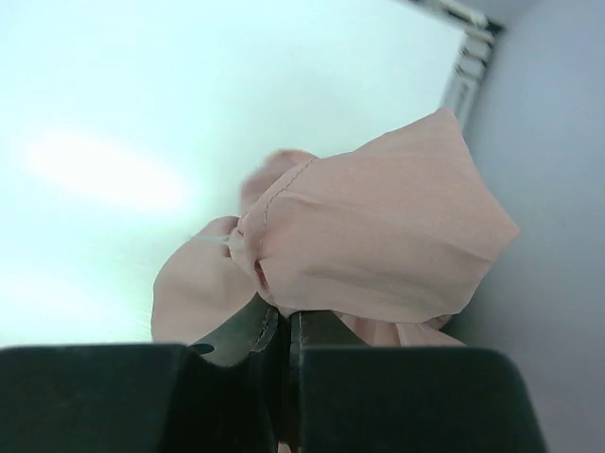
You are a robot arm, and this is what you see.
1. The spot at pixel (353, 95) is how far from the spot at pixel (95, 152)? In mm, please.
348 mm
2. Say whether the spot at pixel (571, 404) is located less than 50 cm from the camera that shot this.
yep
